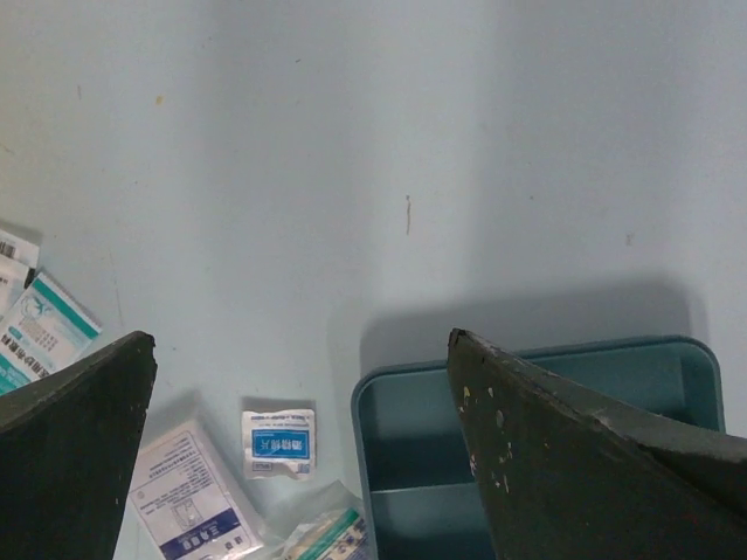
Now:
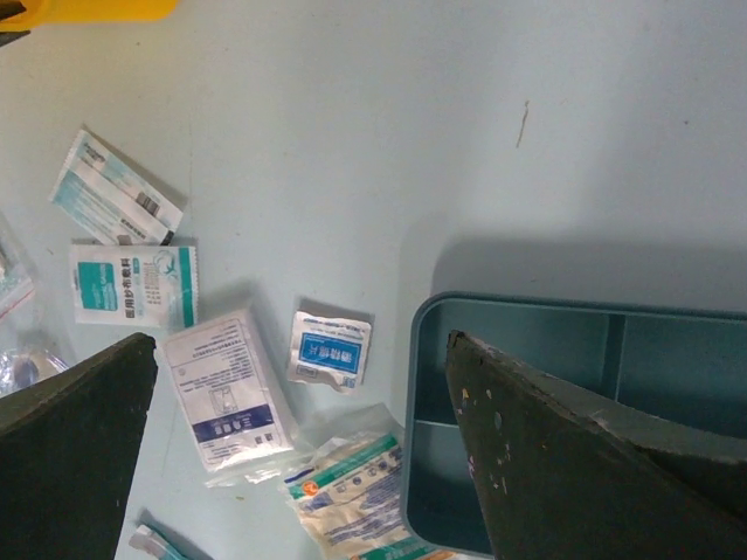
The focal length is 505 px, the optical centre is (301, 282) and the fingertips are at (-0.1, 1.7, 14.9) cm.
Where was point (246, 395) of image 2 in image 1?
[209, 504]
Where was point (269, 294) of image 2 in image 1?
[213, 400]
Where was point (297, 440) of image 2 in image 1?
[265, 535]
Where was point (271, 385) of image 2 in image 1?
[231, 487]
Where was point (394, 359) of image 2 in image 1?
[341, 437]
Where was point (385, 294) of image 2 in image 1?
[321, 379]
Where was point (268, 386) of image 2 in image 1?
[228, 489]
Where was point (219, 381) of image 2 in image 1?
[179, 496]
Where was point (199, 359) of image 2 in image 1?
[156, 478]
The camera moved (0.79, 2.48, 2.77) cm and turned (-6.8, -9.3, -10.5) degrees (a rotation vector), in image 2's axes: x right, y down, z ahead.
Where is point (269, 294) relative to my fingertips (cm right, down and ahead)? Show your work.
Same point in image 1: (213, 400)
Lens distortion: small
Without the rotation = (213, 400) rotated by (6.8, 9.3, 10.5) degrees = (282, 327)
Parallax in y = 327 - 294 = 33 px
Pixels from centre = 327 - 282 = 45 px
Depth = (focal length * move down - pixels from centre * move ahead) / parallax = (505 * 2.48 - 45 * 2.77) / 33 = (1252.4 - 124.65) / 33 = 1127.75 / 33 = 34.2 cm
Right of the camera = (x - centre x) * depth / focal length = (269 - 301) * 34.2 / 505 = -2.2 cm
Down from the camera = (y - centre y) * depth / focal length = (294 - 282) * 34.2 / 505 = 0.8 cm
Offset = (right, down, depth) - fingertips = (-2.2, 0.8, 34.2) - (-0.1, 1.7, 14.9) = (-2.1, -0.9, 19.3) cm
Between the fingers? no
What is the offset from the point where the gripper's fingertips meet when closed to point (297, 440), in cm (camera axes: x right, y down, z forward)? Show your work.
Same point in image 1: (265, 535)
Lens distortion: small, but the point shifts too little to triangulate reliably
Depth by eye ~ 34.4 cm
Right of the camera = (x - centre x) * depth / focal length = (297 - 301) * 34.4 / 505 = -0.3 cm
Down from the camera = (y - centre y) * depth / focal length = (440 - 282) * 34.4 / 505 = 10.8 cm
Offset = (right, down, depth) - fingertips = (-0.3, 10.8, 34.4) - (-0.1, 1.7, 14.9) = (-0.2, 9.1, 19.5) cm
Between the fingers? no
